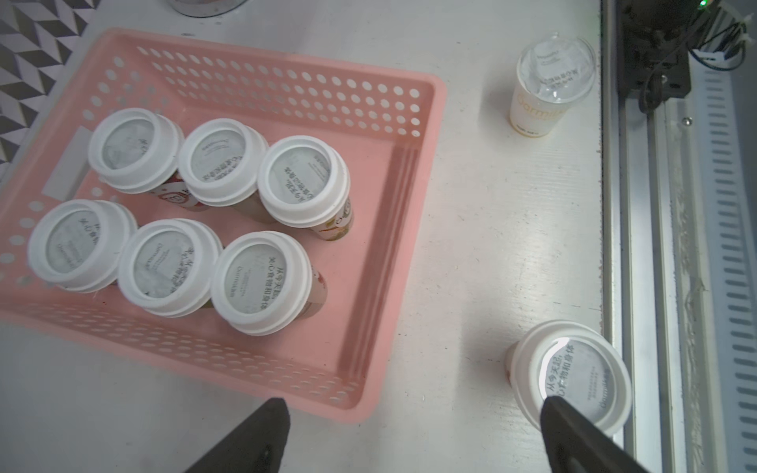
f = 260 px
Q1. Looking at this frame, how far are the fingertips from the white-lidded cup at <570, 377>?
Options: 0.086 m | 0.141 m
A1. 0.141 m

